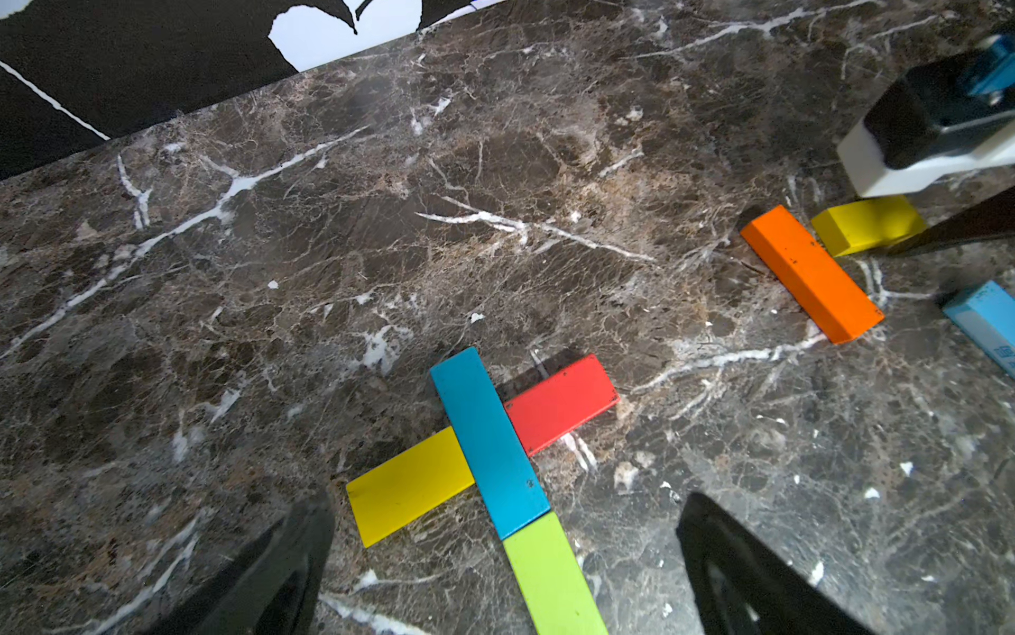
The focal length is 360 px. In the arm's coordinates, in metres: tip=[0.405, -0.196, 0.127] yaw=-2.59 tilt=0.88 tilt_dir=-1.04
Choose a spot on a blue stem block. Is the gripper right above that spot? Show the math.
Blue stem block: pixel (488, 440)
Where the gripper would land: (496, 493)
Gap right in the picture ~ -0.004 m
Gap up in the picture ~ 0.024 m
Picture right, in the arm's axes = (cos(yaw), sin(yaw)) = (cos(-2.59), sin(-2.59)) = (-0.852, -0.524)
Picture up, in the arm's axes = (-sin(yaw), cos(yaw)) = (0.524, -0.852)
Move = gap right * picture right + gap up * picture up = -0.004 * (-0.852, -0.524) + 0.024 * (0.524, -0.852) = (0.016, -0.018) m
Goal = tip + move = (0.405, -0.196) + (0.016, -0.018) = (0.421, -0.214) m
Distance to move = sqrt(0.016**2 + (-0.018)**2) = 0.024 m
Lined up (within 0.02 m)? 0.024 >= 0.02, so no
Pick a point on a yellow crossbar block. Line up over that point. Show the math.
Yellow crossbar block: pixel (409, 483)
Where the gripper would land: (496, 493)
Gap right in the picture ~ -0.044 m
Gap up in the picture ~ 0.005 m
Picture right, in the arm's axes = (cos(yaw), sin(yaw)) = (cos(-2.59), sin(-2.59)) = (-0.852, -0.524)
Picture up, in the arm's axes = (-sin(yaw), cos(yaw)) = (0.524, -0.852)
Move = gap right * picture right + gap up * picture up = -0.044 * (-0.852, -0.524) + 0.005 * (0.524, -0.852) = (0.040, 0.019) m
Goal = tip + move = (0.405, -0.196) + (0.040, 0.019) = (0.445, -0.177) m
Distance to move = sqrt(0.040**2 + 0.019**2) = 0.044 m
Lined up before the move (within 0.02 m)? 0.044 >= 0.02, so no
